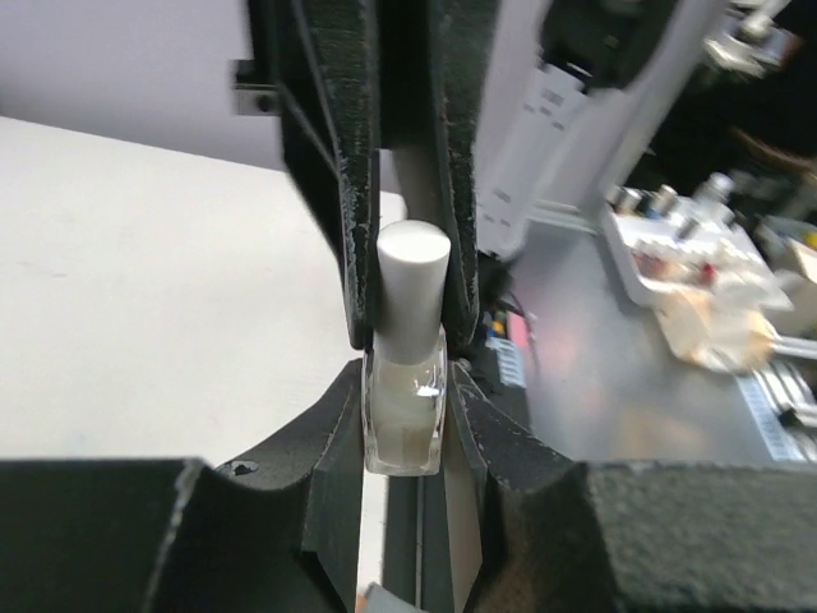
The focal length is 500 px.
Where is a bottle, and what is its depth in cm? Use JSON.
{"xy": [406, 360], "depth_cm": 11.8}
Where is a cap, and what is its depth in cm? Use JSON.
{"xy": [412, 248], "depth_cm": 10.3}
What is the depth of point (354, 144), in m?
0.11
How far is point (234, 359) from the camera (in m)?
0.57
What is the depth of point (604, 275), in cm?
81.4
